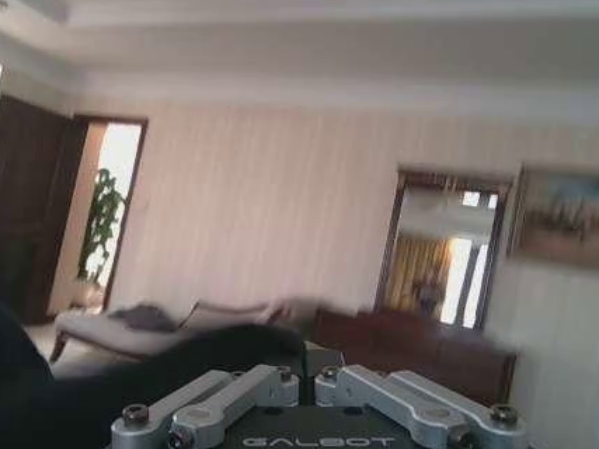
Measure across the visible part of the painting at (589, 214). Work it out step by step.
Real size ≈ 57.5 cm
Edges: (582, 270), (595, 172)
Size in the image = √((595 - 582)² + (270 - 172)²) = 99 px
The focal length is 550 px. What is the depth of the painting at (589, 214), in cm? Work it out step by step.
Distance = focal length × real size / size in the image = 550 × 57.5 / 99 = 319.4 cm
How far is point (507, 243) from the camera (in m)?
3.360
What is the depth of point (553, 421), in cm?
312.5
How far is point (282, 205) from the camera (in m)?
4.091
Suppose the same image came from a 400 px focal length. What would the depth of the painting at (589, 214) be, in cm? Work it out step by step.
Distance = focal length × real size / size in the image = 400 × 57.5 / 99 = 232.3 cm
